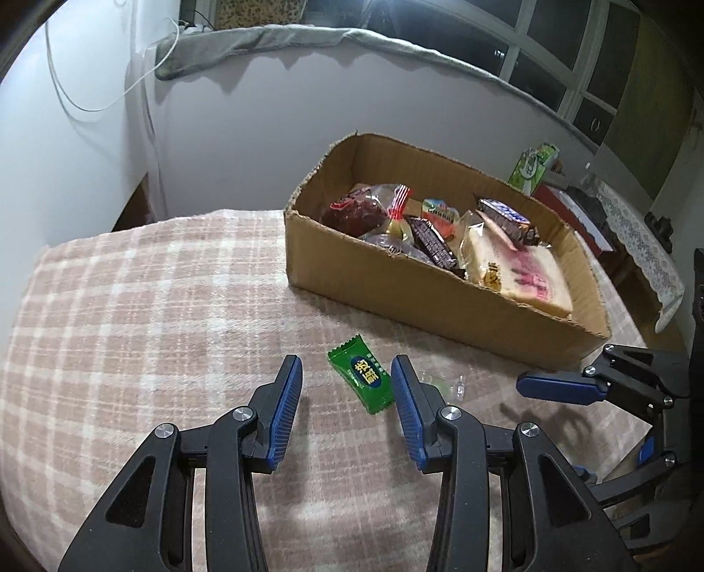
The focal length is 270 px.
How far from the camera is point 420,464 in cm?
6.7

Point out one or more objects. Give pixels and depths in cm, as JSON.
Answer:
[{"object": "pink-and-white checked blanket", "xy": [132, 286], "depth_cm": 16.6}, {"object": "open brown cardboard box", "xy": [440, 308], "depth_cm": 15.8}, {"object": "flat green foil candy packet", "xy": [362, 379], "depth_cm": 15.3}]

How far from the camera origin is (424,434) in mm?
73

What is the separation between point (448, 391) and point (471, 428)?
0.332ft

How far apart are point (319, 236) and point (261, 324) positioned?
2.81 inches

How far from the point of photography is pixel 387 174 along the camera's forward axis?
26.9 cm

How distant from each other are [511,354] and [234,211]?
27.5 centimetres

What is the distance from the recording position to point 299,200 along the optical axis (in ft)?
0.517

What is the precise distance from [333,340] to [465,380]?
3.78 inches

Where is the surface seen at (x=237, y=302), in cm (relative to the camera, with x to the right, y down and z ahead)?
(-7.6, 0.7, 17.7)

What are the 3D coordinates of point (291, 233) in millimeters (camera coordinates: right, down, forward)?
(-32, -34, 152)

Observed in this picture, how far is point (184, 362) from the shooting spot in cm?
14.5

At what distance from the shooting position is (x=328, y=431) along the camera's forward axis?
137mm

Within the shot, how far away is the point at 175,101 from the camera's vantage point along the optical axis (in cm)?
39.1

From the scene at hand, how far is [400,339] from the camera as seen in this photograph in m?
0.181

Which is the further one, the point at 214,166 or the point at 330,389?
the point at 214,166

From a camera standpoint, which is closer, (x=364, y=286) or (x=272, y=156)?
(x=364, y=286)

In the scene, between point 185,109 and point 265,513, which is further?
point 185,109
